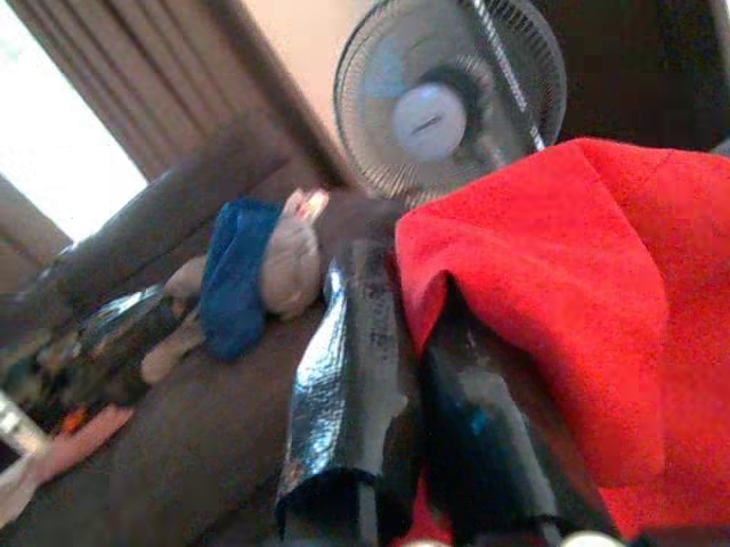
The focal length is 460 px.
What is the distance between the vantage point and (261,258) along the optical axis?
1027mm

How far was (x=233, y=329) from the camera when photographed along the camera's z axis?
1.008 meters

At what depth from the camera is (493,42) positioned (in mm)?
648

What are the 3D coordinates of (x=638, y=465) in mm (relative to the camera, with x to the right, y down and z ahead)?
(37, 28, 62)

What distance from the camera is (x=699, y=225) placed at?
0.088 m

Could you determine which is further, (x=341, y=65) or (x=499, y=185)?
(x=341, y=65)

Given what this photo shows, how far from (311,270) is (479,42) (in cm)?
57.6

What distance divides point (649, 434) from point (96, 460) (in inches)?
44.08

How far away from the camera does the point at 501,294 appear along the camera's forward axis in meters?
0.061

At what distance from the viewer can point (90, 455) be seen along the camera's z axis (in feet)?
3.083

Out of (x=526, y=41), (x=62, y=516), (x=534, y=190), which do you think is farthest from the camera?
(x=62, y=516)

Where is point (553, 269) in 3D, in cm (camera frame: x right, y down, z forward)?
(2.8, 0.1, 6.8)

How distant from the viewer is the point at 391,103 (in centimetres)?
72.6

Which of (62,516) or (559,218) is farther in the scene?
(62,516)

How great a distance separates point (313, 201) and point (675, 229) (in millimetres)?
1049

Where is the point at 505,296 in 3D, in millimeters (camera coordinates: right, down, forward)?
(18, 5, 60)

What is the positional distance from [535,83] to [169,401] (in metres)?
0.914

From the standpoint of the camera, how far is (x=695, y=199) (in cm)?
8.9

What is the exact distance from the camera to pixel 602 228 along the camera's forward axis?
0.077 m

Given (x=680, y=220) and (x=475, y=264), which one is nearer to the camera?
(x=475, y=264)

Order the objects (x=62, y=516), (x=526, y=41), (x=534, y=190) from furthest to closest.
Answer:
1. (x=62, y=516)
2. (x=526, y=41)
3. (x=534, y=190)

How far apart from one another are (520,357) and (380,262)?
1.04 inches

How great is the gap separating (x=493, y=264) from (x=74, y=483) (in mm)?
1139
